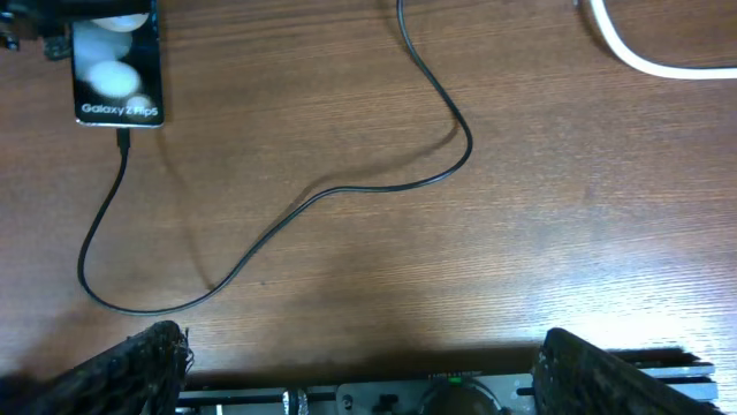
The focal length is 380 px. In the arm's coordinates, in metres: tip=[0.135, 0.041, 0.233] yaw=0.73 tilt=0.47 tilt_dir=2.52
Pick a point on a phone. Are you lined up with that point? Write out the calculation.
Phone: at (116, 55)
Going straight down, the gripper lands at: (397, 254)
Gap right in the picture ≈ -0.259 m
Gap up in the picture ≈ 0.182 m
Picture right, in the arm's axes = (cos(yaw), sin(yaw)) = (cos(0.73), sin(0.73)) = (0.745, 0.667)
Picture up, in the arm's axes = (-sin(yaw), cos(yaw)) = (-0.667, 0.745)
Move = gap right × picture right + gap up × picture up = -0.259 × (0.745, 0.667) + 0.182 × (-0.667, 0.745) = (-0.314, -0.037) m
Goal = tip + move = (0.135, 0.041) + (-0.314, -0.037) = (-0.179, 0.004) m
Length of the move = √((-0.314)² + (-0.037)²) = 0.316 m
Lined up (within 0.02 m)? 0.316 ≥ 0.02, so no
